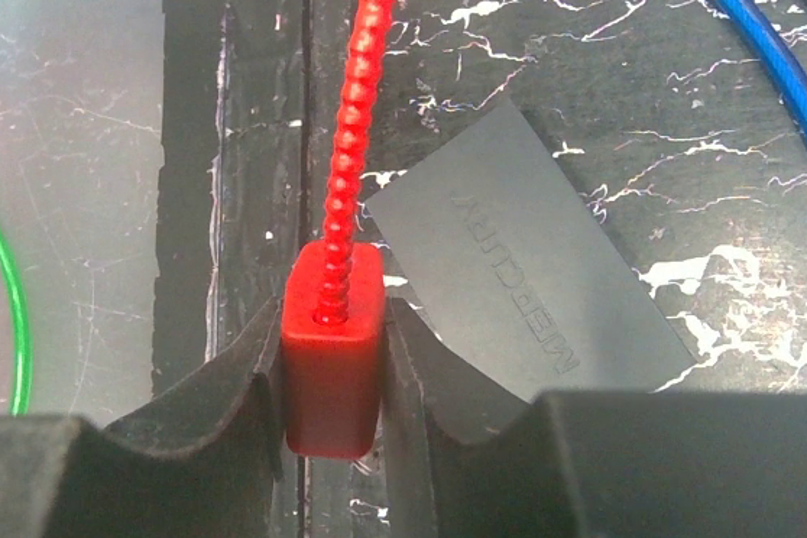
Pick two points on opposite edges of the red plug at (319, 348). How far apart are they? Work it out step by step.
True span ≈ 1.7 cm
Opposite edges: (282, 347), (379, 352)
Apparent span = √((379 − 282)² + (352 − 347)²) = 97 px
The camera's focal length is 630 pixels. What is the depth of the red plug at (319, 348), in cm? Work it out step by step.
Depth = focal length × true span / apparent span = 630 × 1.7 / 97 = 11.0 cm
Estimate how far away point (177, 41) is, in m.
0.47
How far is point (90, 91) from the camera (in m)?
0.51
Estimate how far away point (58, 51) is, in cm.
53.1
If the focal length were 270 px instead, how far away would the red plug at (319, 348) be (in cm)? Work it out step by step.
Depth = focal length × true span / apparent span = 270 × 1.7 / 97 = 4.7 cm
